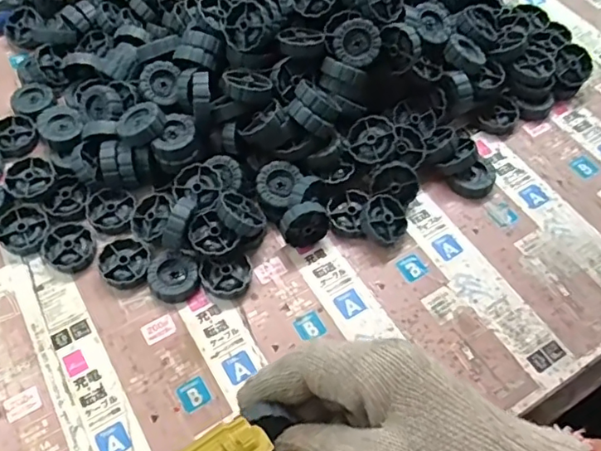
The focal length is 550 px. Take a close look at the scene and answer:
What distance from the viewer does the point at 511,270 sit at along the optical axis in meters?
0.44

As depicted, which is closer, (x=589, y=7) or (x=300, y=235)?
(x=300, y=235)

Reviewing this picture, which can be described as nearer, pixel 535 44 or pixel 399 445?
pixel 399 445

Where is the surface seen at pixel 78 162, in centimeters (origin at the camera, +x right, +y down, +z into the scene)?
(-18.0, -5.1, 43.5)

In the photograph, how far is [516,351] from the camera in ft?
1.33

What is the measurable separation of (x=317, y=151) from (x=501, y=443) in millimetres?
257

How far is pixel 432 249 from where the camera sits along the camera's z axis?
445 mm

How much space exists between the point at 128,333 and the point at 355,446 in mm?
205

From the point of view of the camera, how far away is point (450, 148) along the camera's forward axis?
0.46 metres

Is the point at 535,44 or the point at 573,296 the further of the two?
the point at 535,44

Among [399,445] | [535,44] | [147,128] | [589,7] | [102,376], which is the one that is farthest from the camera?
[589,7]

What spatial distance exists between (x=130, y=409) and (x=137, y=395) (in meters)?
0.01

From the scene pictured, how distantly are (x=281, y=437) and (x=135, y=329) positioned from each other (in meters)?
0.16

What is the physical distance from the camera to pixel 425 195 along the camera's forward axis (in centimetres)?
46.9

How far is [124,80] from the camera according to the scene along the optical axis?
18.21 inches

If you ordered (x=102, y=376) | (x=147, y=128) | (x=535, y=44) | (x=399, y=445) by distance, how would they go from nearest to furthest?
(x=399, y=445) < (x=102, y=376) < (x=147, y=128) < (x=535, y=44)

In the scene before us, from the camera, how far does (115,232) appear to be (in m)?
0.43

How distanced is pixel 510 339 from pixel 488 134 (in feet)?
0.63

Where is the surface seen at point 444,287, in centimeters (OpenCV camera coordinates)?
(11.1, 4.8, 42.8)

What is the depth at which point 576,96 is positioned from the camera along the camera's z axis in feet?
1.74

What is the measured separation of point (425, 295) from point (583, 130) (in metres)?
0.23

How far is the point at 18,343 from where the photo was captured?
1.276 feet

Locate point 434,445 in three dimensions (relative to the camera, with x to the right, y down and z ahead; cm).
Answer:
(6.0, 9.9, 24.8)
